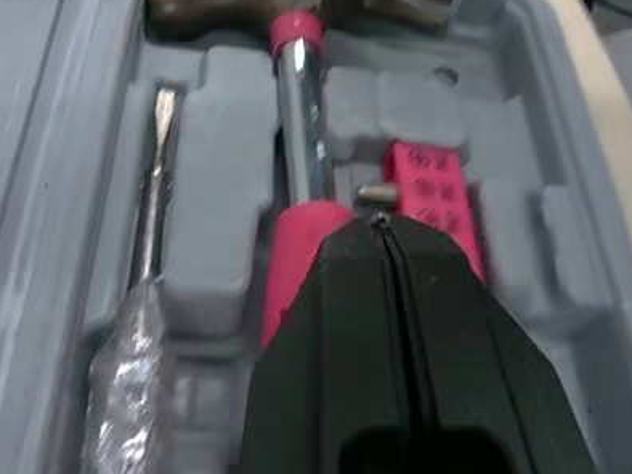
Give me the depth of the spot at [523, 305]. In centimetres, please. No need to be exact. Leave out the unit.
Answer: 13
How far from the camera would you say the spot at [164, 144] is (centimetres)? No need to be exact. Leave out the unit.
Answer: 13
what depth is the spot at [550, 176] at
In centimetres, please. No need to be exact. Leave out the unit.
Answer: 15
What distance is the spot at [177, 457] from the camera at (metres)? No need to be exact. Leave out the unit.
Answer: 0.11
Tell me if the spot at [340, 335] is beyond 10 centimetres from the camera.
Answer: no
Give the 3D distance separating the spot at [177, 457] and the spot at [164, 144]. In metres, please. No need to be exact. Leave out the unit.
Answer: 0.06
